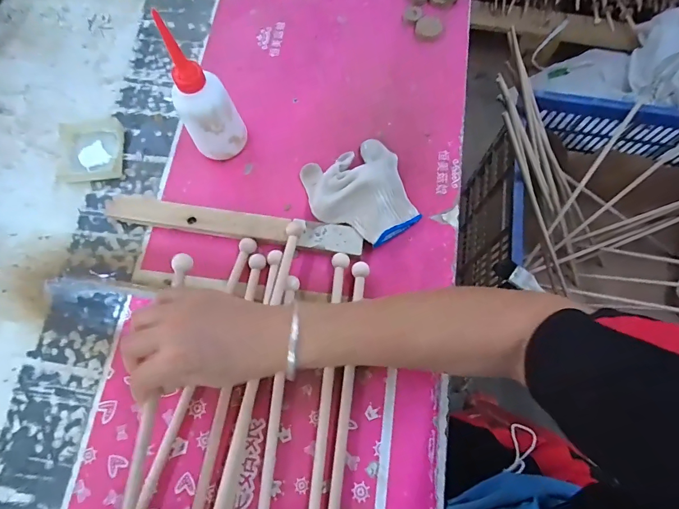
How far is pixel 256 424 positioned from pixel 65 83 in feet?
1.625

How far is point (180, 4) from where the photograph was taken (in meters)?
0.550

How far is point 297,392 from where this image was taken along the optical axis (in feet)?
1.303

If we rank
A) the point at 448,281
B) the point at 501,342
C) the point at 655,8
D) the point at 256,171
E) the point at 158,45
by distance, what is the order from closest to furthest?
the point at 501,342
the point at 448,281
the point at 256,171
the point at 158,45
the point at 655,8

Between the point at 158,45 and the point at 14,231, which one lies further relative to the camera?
the point at 158,45

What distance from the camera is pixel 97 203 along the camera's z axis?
1.510ft

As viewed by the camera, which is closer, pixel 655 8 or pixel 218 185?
pixel 218 185

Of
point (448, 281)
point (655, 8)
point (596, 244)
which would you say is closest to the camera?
point (448, 281)

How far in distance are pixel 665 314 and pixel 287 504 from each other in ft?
2.933

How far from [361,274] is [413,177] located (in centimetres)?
14.5

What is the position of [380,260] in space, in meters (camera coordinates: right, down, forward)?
(0.046, 0.007, 0.436)

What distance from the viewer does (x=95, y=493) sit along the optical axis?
1.220ft

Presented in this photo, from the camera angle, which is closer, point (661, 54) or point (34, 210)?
point (34, 210)

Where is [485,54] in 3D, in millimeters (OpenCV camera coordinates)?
(482, -661, 1280)

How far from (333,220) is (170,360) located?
219 millimetres

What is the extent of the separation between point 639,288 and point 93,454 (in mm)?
1218

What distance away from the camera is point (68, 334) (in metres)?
0.417

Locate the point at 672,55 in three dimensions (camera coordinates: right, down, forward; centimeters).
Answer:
(89.7, -53.6, 104.7)

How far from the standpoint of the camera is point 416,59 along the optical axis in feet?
1.676

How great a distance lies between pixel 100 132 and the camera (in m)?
0.488

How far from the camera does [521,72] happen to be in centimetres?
71.7

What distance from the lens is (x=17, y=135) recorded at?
1.600 ft

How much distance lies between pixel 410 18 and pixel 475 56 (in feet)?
3.021
